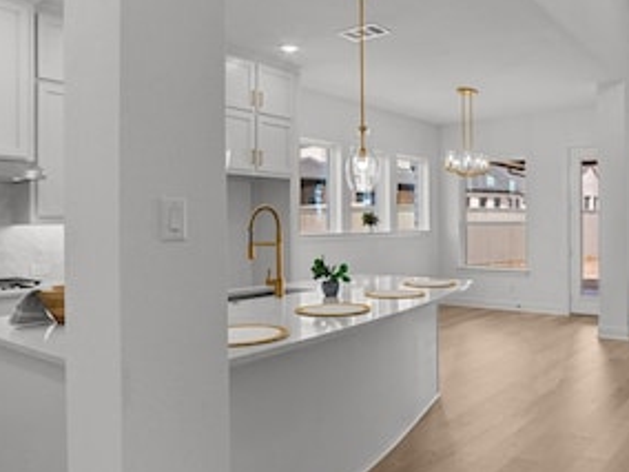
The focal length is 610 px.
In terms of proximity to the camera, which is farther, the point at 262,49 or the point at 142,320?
the point at 262,49

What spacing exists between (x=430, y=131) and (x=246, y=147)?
3.92 meters

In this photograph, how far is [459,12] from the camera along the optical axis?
3.93 metres

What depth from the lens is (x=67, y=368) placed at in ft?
5.77

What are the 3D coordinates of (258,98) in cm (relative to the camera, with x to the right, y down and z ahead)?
(-42, -113, 516)

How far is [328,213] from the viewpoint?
6929 mm

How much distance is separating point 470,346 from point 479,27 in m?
2.85

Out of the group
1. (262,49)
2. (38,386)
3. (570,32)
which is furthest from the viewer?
(262,49)

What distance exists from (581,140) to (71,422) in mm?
6779

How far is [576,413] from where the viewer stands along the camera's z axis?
11.6ft

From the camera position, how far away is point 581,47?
457 centimetres

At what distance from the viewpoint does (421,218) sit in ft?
26.7

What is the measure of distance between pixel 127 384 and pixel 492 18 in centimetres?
349

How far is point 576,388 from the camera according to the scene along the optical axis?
403cm

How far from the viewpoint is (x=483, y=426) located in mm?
3393

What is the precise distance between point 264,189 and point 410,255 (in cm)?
287

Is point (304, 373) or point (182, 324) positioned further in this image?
point (304, 373)

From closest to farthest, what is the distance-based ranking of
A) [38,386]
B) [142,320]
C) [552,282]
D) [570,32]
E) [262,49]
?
[142,320]
[38,386]
[570,32]
[262,49]
[552,282]

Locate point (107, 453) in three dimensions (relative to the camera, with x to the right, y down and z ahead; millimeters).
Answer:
(-494, 538, 1629)

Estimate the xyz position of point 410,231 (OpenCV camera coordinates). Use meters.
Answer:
(1.30, -0.06, 7.86)

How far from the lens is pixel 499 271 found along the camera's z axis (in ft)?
25.6

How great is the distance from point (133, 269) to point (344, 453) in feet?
5.17
